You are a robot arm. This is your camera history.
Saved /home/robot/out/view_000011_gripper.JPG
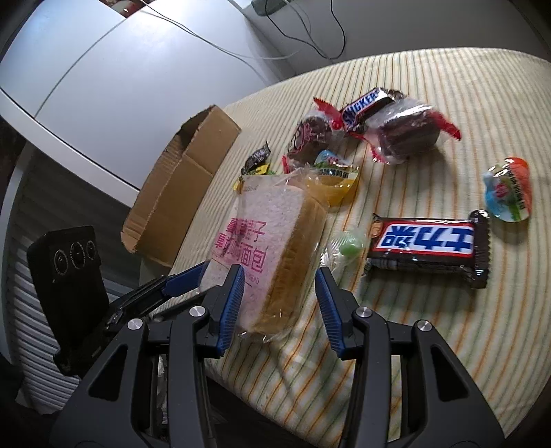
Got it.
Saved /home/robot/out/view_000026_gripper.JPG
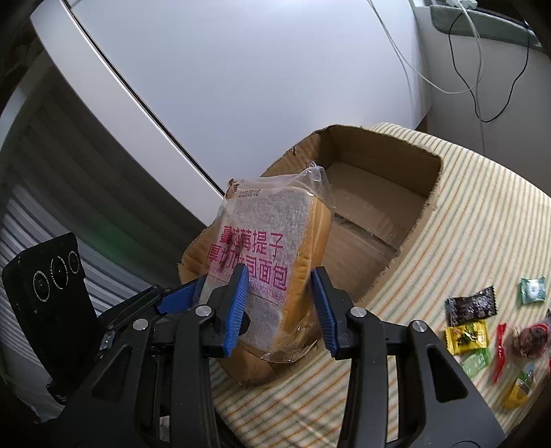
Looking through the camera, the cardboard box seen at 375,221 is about 0.21 m away.
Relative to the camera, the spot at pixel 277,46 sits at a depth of 0.19 m.
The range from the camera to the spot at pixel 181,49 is 0.14 m.
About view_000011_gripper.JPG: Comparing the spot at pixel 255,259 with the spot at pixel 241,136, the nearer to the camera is the spot at pixel 255,259.
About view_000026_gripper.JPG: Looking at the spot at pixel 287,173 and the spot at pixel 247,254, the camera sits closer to the spot at pixel 247,254.
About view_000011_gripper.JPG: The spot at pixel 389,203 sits 0.13 m from the camera.
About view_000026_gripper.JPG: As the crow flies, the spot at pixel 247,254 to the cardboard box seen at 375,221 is 0.15 m.
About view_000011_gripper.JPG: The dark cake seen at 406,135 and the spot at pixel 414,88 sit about 0.10 m from each other.
